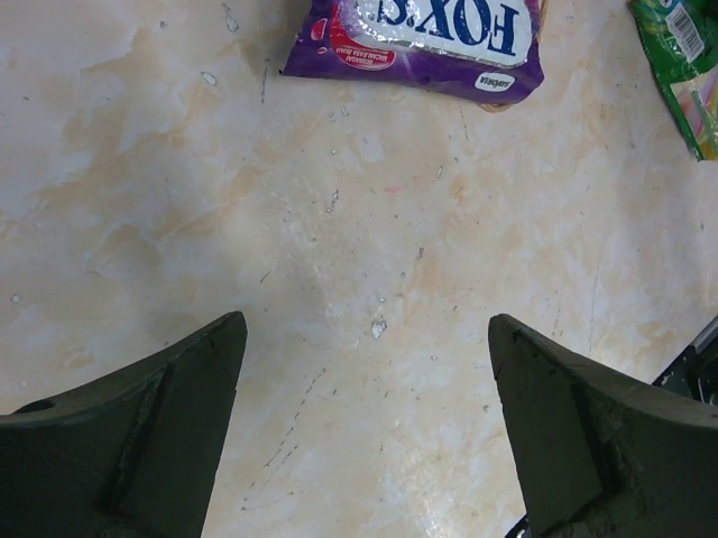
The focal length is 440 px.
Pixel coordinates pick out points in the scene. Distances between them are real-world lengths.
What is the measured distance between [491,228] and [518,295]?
4.5 cm

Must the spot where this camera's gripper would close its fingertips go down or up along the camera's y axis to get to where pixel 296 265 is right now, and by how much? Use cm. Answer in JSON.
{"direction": "up", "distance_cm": 2.1}

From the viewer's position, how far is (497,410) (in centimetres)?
25.5

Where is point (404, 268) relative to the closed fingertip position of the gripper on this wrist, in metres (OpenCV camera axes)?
(0.019, -0.020, 0.067)

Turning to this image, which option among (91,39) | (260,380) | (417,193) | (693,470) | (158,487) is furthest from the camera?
(417,193)

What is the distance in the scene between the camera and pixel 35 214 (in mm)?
143

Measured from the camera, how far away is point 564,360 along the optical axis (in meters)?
0.100

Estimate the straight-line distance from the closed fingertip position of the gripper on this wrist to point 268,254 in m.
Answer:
0.058

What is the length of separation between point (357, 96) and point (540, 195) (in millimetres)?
129

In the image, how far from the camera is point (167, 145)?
16.1 centimetres

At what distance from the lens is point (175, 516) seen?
97mm

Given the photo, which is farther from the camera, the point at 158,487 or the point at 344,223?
the point at 344,223

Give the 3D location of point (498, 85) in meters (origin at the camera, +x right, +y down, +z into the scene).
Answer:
(0.065, -0.089, 0.211)

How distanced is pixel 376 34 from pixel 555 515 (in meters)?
0.161

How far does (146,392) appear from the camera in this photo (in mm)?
85

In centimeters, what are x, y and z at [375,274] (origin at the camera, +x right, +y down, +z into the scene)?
(0.5, 0.2, 20.8)

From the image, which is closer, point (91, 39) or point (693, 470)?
point (693, 470)

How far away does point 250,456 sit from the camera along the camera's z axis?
184 millimetres

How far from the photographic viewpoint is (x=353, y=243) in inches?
7.93

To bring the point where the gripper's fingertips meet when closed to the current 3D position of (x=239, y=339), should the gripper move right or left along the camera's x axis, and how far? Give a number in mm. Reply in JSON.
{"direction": "left", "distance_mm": 42}

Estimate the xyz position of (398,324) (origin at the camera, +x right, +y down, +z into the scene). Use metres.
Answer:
(0.017, 0.027, 0.216)

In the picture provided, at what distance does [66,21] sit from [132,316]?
10.2cm

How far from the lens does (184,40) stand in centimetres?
16.1

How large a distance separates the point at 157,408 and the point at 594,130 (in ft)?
0.967

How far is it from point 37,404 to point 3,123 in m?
0.108

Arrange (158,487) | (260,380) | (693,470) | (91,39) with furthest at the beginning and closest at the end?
(260,380) > (91,39) > (158,487) > (693,470)

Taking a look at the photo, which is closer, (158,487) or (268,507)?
(158,487)
